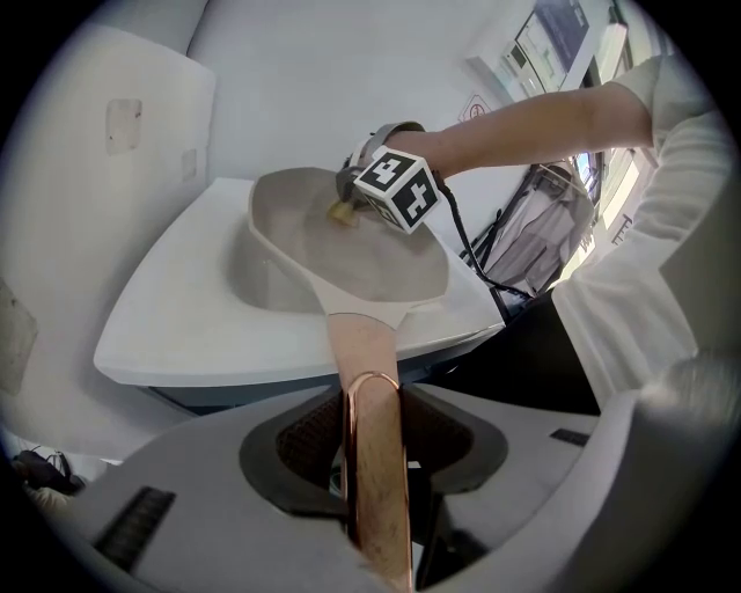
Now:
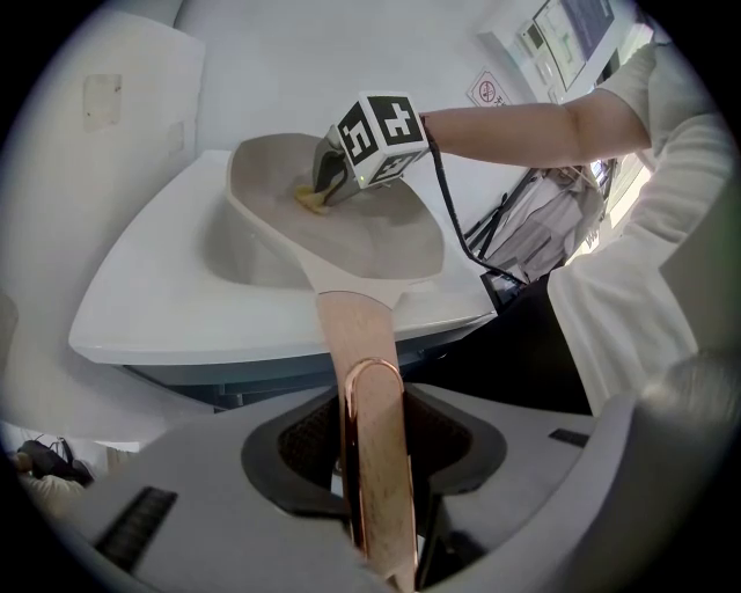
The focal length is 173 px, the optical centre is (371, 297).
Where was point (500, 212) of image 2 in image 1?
[496, 227]
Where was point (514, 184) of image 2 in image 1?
[507, 200]
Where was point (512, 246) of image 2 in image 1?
[510, 258]
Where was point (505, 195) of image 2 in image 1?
[499, 211]
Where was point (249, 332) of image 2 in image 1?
[270, 355]
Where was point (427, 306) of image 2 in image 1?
[431, 324]
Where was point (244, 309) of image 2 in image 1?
[265, 333]
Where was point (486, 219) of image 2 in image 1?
[483, 235]
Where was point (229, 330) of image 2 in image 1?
[252, 353]
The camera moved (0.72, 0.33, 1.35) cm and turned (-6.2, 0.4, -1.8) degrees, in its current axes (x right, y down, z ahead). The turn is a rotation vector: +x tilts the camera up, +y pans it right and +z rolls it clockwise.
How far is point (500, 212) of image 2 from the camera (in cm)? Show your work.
Match in image 1: (496, 227)
Lens distortion: too large to triangulate
Depth ≈ 58.8 cm
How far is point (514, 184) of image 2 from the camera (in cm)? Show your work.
Match in image 1: (507, 200)
Lens distortion: too large to triangulate
Depth ≈ 51.3 cm
